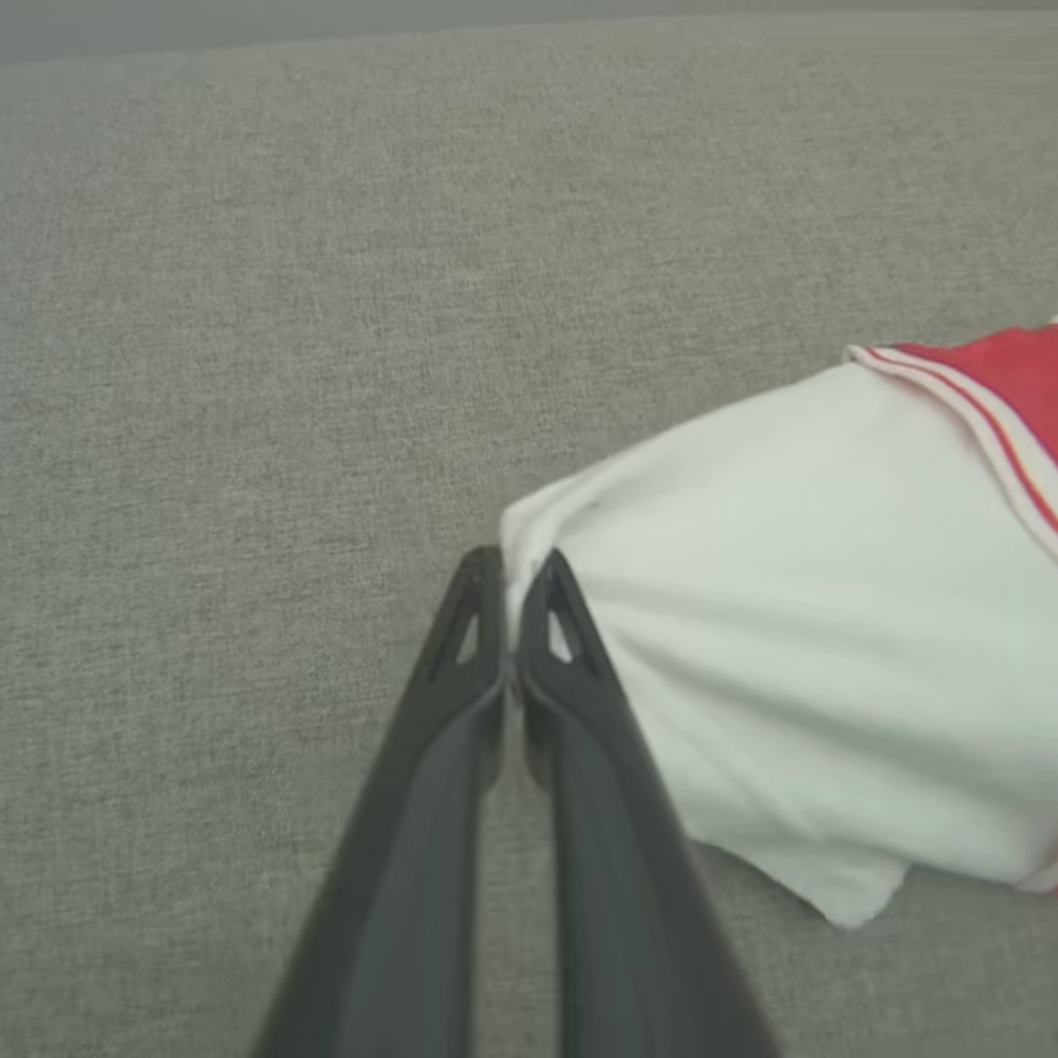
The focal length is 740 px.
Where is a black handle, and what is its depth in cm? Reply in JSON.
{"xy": [664, 1030], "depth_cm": 5.1}
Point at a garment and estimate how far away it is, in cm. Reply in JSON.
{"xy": [1020, 591], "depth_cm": 14.5}
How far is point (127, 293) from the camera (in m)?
0.213
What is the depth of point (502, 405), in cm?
19.8
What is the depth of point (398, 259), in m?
0.219
